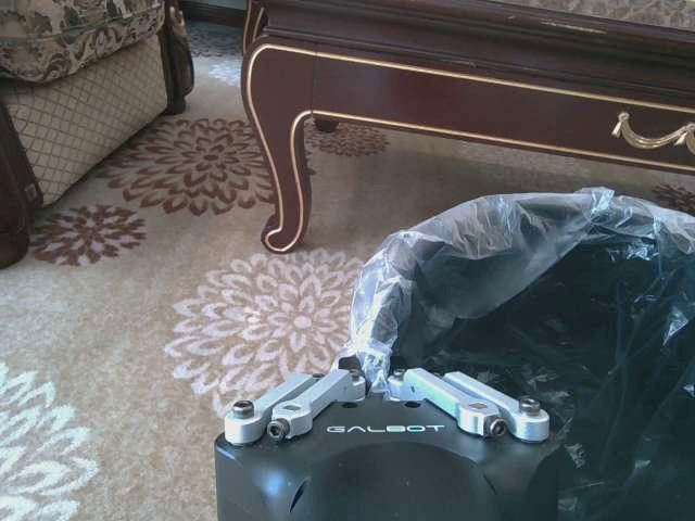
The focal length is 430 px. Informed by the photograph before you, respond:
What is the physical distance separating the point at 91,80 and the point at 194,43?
1.36m

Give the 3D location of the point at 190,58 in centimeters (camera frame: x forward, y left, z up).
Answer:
(137.2, 50.8, 67.3)

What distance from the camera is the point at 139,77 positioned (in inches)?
44.42

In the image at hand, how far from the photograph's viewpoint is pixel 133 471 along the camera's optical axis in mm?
542

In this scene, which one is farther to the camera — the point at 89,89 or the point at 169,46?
the point at 169,46

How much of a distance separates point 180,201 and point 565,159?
4.287 ft

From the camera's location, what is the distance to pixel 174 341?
70.8 cm

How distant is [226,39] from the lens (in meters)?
2.23

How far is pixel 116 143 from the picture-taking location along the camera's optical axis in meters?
1.09

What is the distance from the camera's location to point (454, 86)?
670 mm

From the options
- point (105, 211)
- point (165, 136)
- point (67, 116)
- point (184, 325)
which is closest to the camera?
point (184, 325)

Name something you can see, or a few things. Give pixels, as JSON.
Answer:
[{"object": "trash bin", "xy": [543, 327]}]

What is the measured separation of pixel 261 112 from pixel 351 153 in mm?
635

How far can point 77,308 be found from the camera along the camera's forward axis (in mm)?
734

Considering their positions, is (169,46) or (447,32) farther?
(169,46)

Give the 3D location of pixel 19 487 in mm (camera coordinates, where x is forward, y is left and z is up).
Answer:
(513, 396, -267)

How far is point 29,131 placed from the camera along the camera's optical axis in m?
0.79

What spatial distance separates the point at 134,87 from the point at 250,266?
63.9cm
